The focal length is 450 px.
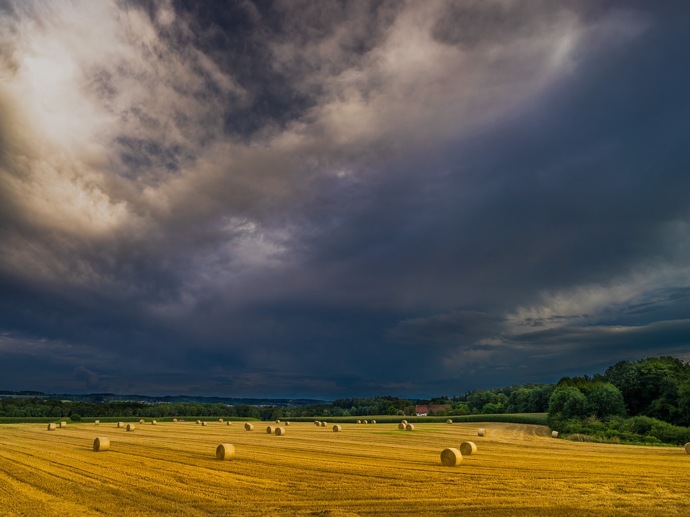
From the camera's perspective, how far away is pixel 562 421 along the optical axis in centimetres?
4887

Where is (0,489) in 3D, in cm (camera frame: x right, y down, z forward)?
(-1081, 727, 1426)

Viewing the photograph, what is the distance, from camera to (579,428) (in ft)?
133

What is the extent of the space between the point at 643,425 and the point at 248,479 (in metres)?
34.6

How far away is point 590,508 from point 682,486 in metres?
5.47

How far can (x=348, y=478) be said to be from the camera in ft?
50.5

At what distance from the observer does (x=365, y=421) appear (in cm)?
6980

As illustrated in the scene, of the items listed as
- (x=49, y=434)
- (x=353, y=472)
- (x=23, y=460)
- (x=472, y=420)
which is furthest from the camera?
(x=472, y=420)

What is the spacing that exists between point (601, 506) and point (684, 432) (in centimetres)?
2929

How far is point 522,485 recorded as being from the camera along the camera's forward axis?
14090mm

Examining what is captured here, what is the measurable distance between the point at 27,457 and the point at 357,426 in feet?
132

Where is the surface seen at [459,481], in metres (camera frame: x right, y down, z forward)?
(3.83, 7.46, 14.81)

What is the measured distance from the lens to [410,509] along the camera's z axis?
1119 cm

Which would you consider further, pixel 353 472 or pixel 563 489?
pixel 353 472

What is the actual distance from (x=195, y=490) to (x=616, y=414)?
5345 centimetres

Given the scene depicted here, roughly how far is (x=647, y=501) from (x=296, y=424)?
5464 centimetres

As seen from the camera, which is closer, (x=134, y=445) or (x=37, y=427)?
(x=134, y=445)

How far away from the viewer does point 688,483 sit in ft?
48.0

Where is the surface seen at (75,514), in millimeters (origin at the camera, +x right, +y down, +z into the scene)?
(-6556, 6254, 11031)

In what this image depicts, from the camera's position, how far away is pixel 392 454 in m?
23.5

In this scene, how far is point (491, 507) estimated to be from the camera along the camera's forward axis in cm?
1127

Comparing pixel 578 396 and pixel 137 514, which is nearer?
pixel 137 514

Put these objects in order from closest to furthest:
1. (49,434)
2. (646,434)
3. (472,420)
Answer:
(646,434) → (49,434) → (472,420)
